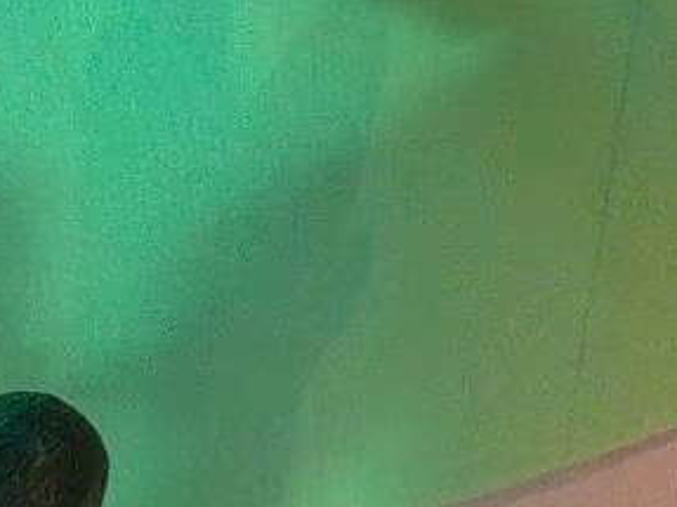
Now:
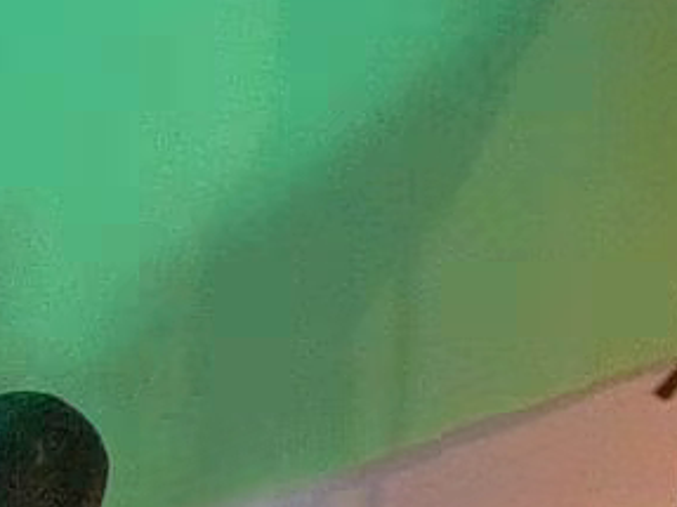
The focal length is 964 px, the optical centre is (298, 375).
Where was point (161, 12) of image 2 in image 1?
[248, 32]
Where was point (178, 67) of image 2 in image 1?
[263, 92]
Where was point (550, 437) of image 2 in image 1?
[635, 478]
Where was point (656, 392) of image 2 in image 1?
out of view
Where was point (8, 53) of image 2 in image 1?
[77, 77]
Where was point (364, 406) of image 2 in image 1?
[442, 450]
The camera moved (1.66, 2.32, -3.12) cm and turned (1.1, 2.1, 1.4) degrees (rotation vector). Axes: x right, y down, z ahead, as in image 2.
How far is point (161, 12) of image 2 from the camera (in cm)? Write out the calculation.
In image 1: (248, 32)
Lens distortion: small
With the camera's turn undone = (248, 32) rotated by (-1.1, -2.1, -1.4) degrees = (205, 54)
Parallax in x = 205 - 161 = 44 px
Pixels from centre = 205 - 298 = -93 px
Depth = (focal length * move right - pixels from centre * move ahead) / parallax = (964 * 1.66 - (-93) * (-3.12)) / 44 = (1600.24 - 290.16) / 44 = 1310.08 / 44 = 29.8 cm
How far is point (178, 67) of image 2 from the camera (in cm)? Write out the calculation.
In image 1: (263, 92)
Lens distortion: small
With the camera's turn undone = (263, 92) rotated by (-1.1, -2.1, -1.4) degrees = (221, 113)
Parallax in y = 113 - 67 = 46 px
Pixels from centre = 113 - 375 = -262 px
Depth = (focal length * move down - pixels from centre * move ahead) / parallax = (964 * 2.32 - (-262) * (-3.12)) / 46 = (2236.48 - 817.44) / 46 = 1419.04 / 46 = 30.8 cm
